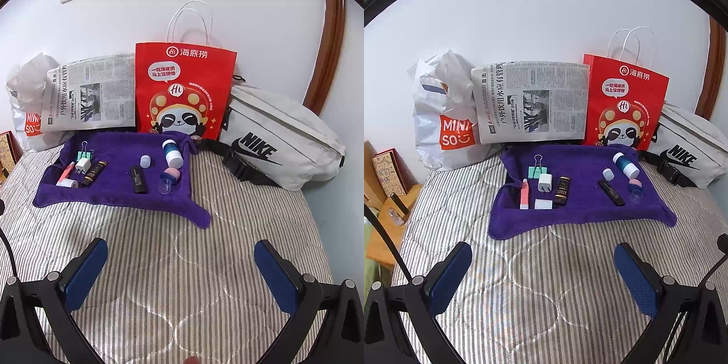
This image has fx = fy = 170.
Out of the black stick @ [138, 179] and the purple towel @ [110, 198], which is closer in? purple towel
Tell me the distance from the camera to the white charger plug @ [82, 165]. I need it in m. 0.354
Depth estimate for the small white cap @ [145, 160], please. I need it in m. 0.386
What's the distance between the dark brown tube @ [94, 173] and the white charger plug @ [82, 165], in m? 0.037
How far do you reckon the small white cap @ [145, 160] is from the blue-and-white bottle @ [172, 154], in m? 0.063
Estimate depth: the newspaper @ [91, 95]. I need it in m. 0.366
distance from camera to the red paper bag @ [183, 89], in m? 0.376
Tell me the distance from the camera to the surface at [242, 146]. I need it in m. 0.424
